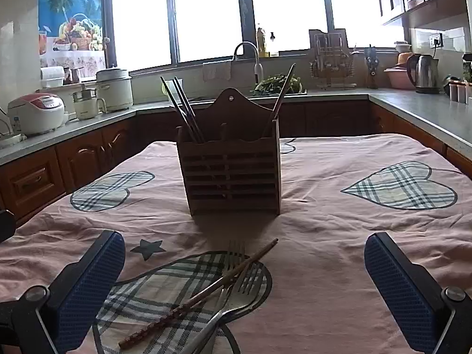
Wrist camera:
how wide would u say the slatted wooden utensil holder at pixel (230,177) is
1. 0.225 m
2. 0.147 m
2
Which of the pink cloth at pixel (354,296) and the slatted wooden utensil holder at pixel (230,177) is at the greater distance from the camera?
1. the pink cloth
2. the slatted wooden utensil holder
2
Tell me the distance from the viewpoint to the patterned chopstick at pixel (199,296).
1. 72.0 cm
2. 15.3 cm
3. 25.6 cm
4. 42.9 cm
3
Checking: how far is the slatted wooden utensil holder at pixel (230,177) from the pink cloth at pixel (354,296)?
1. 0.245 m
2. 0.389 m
1
